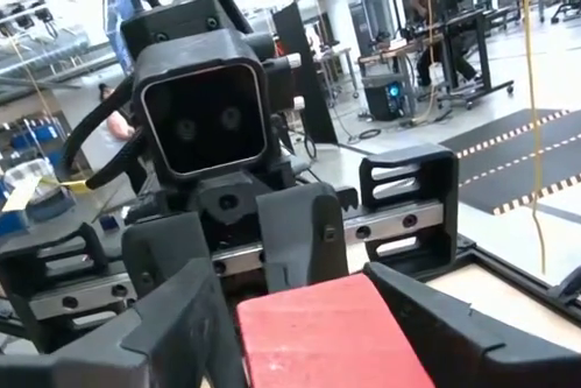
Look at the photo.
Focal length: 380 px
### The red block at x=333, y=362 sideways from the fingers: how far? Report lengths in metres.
right 0.004 m

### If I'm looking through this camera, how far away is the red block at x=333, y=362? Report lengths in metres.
0.072 m

